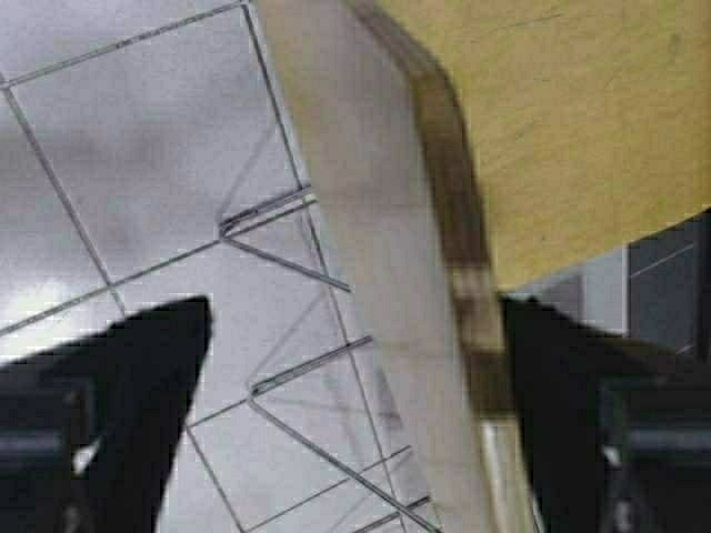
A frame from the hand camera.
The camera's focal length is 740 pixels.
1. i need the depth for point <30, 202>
84.7 cm
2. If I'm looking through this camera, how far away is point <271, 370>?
109.9 cm
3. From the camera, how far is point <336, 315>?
109.5 cm
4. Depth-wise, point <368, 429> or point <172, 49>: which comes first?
Point <172, 49>
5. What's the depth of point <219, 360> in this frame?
105.5 cm
